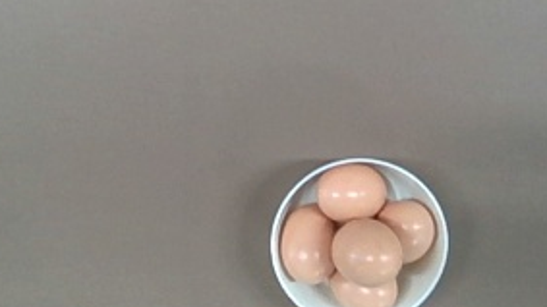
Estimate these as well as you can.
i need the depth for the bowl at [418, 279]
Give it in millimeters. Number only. 513
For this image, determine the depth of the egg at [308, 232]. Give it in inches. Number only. 20
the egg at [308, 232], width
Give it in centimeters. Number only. 3
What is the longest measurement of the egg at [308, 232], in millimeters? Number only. 51
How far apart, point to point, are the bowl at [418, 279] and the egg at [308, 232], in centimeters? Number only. 9
